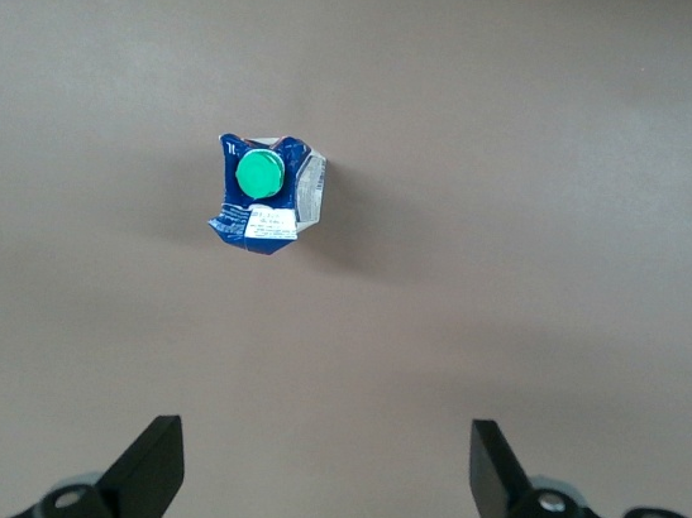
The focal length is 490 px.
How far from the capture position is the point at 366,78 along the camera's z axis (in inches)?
20.03

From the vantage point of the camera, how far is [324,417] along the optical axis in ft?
1.874

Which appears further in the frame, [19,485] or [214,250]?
[19,485]

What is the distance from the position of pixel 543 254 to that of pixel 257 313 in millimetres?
325

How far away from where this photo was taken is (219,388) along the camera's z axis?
56.9 cm

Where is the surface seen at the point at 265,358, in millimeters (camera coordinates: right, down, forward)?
(-91, 113, 561)

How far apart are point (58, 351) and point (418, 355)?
409 mm

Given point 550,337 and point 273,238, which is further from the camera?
point 550,337

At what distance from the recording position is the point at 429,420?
56.8cm

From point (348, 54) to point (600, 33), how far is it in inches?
10.36

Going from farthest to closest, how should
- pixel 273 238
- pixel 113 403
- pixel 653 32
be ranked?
pixel 113 403 > pixel 653 32 > pixel 273 238

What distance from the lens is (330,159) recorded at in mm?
524

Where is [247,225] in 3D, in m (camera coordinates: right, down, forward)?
(-0.068, -0.023, 0.342)

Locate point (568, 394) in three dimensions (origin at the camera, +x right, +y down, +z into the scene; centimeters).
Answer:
(25.8, 15.8, 55.7)

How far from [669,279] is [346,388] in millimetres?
386

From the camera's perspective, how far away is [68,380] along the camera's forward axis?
0.573m

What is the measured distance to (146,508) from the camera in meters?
0.129

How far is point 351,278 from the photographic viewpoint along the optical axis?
544mm

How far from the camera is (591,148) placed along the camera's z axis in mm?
513

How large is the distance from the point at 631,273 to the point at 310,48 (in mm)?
428

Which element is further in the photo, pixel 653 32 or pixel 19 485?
pixel 19 485

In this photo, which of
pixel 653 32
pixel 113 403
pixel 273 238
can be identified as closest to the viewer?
pixel 273 238

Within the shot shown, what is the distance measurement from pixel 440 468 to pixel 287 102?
0.452 metres
